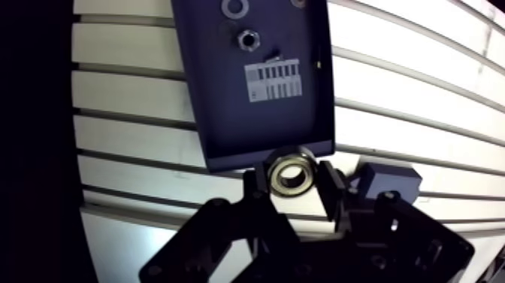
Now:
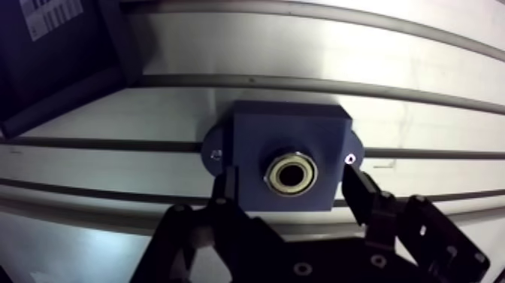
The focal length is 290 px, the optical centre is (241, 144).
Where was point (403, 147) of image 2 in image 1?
[435, 191]
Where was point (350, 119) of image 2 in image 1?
[420, 178]
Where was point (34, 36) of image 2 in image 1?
[253, 98]
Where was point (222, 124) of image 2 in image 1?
[358, 175]
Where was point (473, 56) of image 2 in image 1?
[480, 143]
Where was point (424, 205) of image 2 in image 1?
on the gripper
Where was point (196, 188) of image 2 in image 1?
hidden
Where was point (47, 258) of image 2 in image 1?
hidden
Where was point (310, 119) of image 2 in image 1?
[405, 177]
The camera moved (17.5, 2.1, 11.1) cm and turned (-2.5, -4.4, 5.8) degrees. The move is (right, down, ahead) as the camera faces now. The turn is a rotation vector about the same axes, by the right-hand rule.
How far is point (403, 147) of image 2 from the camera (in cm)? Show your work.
Same point in image 1: (435, 191)
Lens distortion: too large to triangulate
Depth ≈ 20.9 cm
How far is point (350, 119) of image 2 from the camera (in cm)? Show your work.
Same point in image 1: (420, 178)
Lens distortion: too large to triangulate
Depth ≈ 17.2 cm
